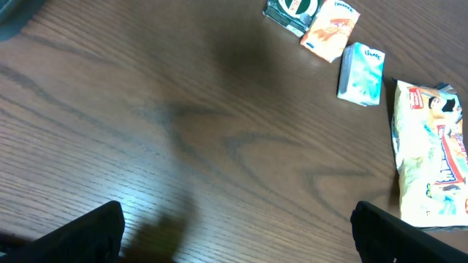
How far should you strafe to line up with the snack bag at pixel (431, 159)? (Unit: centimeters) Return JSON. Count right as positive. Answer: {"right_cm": 28.3}
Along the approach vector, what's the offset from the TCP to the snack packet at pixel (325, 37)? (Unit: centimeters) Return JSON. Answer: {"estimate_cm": 25.3}
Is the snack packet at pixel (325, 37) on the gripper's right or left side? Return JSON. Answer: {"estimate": "right"}
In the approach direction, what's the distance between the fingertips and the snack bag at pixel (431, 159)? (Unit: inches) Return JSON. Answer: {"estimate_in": 8.5}
